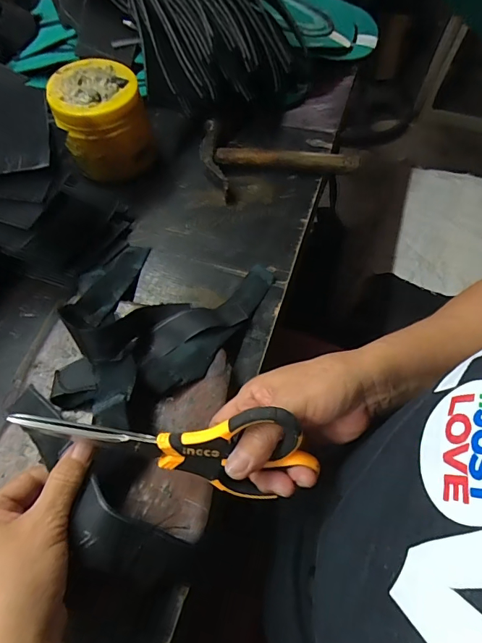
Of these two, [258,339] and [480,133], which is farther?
[480,133]

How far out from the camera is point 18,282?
1.384ft

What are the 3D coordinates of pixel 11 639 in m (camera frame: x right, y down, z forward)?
(-0.108, 0.149, 0.195)

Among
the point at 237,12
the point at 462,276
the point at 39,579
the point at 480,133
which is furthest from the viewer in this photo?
the point at 480,133

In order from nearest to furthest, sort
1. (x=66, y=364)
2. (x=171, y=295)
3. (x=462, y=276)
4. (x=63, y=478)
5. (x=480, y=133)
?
(x=63, y=478)
(x=66, y=364)
(x=171, y=295)
(x=462, y=276)
(x=480, y=133)

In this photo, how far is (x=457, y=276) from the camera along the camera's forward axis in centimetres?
67.5

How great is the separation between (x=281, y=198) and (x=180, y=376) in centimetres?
25.0

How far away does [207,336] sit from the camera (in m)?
0.36

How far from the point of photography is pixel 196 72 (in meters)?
0.47

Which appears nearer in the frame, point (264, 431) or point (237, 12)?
point (264, 431)

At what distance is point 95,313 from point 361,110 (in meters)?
1.60

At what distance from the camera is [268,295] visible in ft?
1.35

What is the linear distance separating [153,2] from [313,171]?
0.28m

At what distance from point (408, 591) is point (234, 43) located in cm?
51.1

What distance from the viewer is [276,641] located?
1.100ft

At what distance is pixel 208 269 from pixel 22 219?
0.574ft

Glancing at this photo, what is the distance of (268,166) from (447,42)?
135.3 cm

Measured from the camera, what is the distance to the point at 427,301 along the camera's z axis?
2.248ft

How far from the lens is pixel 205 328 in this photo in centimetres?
36.7

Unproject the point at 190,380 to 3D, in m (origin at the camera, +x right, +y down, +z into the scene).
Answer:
(-0.042, 0.049, 0.342)

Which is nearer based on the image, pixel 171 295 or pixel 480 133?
pixel 171 295

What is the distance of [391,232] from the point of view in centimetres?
74.6

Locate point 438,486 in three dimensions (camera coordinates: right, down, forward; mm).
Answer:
(102, 85, 213)
